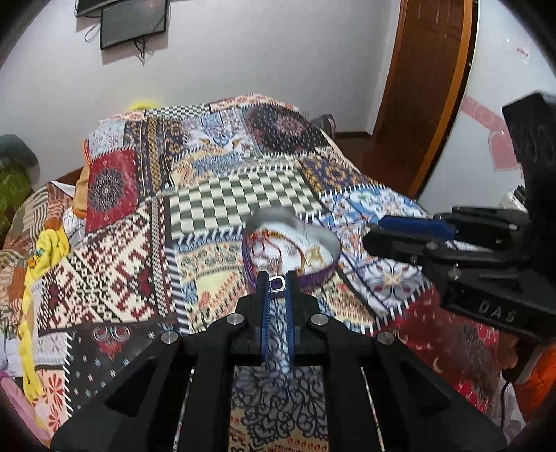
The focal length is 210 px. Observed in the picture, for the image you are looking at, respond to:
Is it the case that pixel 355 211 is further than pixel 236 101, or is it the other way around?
pixel 236 101

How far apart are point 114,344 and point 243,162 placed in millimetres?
385

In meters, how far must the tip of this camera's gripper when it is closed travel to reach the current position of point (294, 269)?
0.064

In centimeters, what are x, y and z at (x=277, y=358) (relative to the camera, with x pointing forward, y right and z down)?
(14.4, -0.1, 10.5)

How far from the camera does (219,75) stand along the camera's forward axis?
109.1 centimetres

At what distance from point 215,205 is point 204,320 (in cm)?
14.7

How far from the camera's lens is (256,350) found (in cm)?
6.7

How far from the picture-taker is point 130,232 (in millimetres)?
219

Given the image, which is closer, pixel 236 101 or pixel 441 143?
pixel 236 101

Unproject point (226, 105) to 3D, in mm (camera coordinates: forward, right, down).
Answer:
(672, -191, -430)

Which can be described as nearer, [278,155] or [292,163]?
[292,163]

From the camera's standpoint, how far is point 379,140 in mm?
1902

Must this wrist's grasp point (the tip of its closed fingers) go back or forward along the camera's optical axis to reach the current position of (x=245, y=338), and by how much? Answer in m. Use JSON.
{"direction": "back", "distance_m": 0.058}

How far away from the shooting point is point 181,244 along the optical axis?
222 millimetres

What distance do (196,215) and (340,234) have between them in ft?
0.593

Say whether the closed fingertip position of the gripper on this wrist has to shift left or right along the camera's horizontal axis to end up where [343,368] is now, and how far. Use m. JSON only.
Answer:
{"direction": "right", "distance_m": 0.021}

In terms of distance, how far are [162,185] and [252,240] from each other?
347 millimetres

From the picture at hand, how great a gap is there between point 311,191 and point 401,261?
229 millimetres

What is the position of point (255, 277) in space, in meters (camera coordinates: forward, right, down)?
(0.176, -0.020, 0.045)

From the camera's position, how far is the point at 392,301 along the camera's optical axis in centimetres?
19.0

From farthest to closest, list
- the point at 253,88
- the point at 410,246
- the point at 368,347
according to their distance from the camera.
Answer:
1. the point at 253,88
2. the point at 410,246
3. the point at 368,347

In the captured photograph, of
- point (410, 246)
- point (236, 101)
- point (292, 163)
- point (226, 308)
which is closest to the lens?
point (410, 246)

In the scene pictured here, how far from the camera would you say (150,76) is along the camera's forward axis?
2.862 ft

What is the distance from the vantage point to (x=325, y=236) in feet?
0.733

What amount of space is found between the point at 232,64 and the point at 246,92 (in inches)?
9.47

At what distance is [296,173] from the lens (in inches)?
13.54

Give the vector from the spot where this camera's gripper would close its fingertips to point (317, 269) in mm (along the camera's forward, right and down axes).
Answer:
(61, 36, 7)
